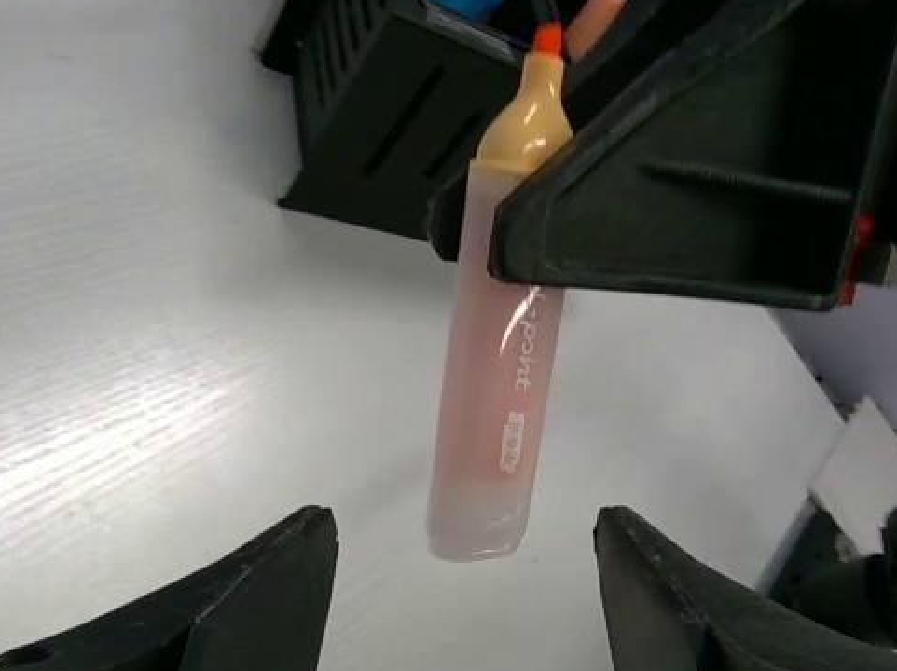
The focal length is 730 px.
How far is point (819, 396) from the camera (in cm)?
66.0
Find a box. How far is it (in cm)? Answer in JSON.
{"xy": [366, 131], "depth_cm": 34.3}
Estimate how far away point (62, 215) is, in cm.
30.8
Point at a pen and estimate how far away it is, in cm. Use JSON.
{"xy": [493, 383], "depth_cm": 13.9}
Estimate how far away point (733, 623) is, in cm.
8.5
